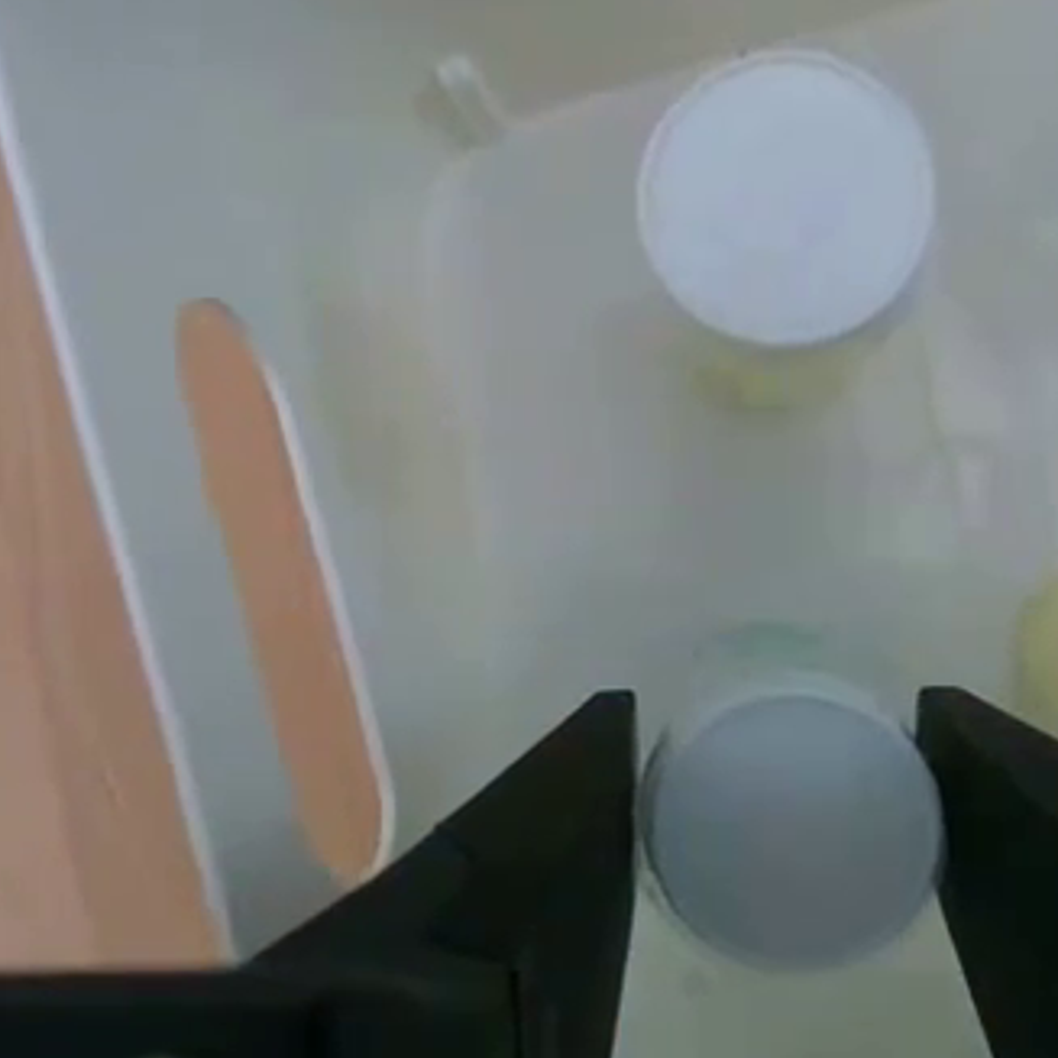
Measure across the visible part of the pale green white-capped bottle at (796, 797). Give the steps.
Physical size ≈ 2.5 cm
Endpoints: (642, 797), (936, 797)
Apparent size = 936 - 642 = 294 px
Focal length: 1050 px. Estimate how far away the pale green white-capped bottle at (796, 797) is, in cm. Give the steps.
Distance = focal length * physical size / apparent size = 1050 * 2.5 / 294 = 8.9 cm
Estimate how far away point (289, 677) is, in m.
0.159
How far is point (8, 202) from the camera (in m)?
0.161
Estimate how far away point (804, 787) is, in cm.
9.0
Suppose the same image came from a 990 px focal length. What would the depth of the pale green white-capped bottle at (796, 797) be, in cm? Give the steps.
Distance = focal length * physical size / apparent size = 990 * 2.5 / 294 = 8.4 cm
